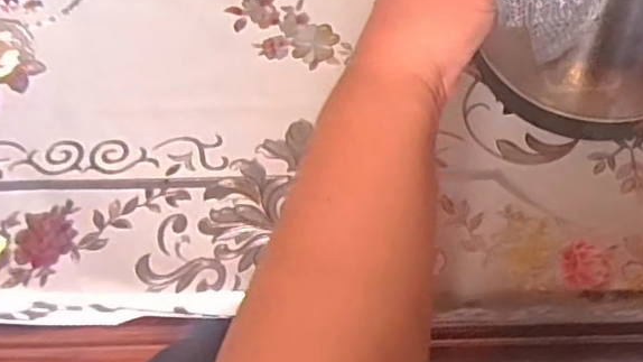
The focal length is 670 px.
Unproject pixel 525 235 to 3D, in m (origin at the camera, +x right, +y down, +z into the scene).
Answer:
(0.122, 0.033, 0.386)

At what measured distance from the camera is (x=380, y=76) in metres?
0.305

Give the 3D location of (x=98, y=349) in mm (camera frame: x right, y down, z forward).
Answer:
(-182, 138, 580)

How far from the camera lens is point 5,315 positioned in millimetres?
432

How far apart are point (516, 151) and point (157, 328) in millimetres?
333

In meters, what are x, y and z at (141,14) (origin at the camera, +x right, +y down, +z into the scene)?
(-0.127, -0.121, 0.498)

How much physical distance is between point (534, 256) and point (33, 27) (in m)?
0.385

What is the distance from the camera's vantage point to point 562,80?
0.396 m

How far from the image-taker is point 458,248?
386 millimetres

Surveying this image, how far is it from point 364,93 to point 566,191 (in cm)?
16.4

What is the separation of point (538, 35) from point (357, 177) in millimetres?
117

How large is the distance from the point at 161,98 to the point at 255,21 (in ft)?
0.281

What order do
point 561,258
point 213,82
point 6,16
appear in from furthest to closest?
1. point 6,16
2. point 213,82
3. point 561,258

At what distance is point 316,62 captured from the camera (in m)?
0.461

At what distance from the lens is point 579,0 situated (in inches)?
11.59

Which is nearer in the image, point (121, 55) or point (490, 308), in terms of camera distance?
point (490, 308)

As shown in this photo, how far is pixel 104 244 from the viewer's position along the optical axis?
41.6 cm

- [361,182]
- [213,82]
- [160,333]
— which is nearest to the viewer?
[361,182]

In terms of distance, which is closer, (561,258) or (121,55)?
(561,258)

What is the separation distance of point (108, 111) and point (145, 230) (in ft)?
0.311

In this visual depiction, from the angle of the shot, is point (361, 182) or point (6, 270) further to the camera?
point (6, 270)

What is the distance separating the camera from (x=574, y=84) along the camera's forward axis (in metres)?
0.397

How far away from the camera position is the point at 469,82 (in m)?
0.434
